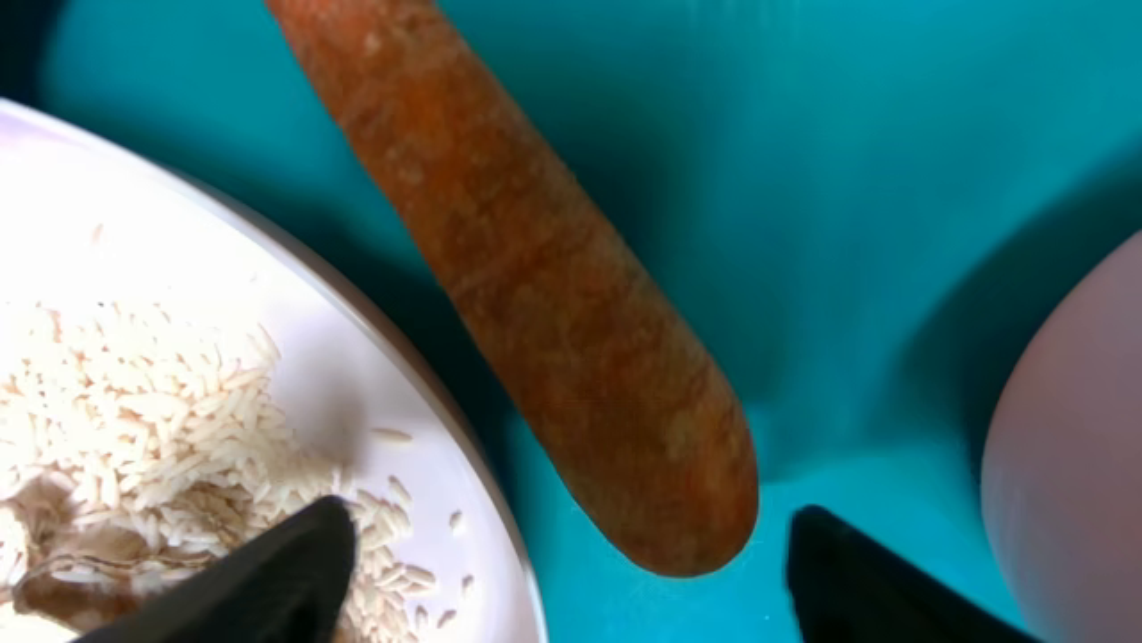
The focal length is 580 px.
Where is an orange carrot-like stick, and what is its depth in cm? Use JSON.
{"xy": [616, 384], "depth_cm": 7.3}
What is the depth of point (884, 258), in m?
0.09
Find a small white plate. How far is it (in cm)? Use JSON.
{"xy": [188, 249], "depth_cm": 9.3}
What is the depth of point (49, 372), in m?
0.10
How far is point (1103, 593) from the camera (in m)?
0.07
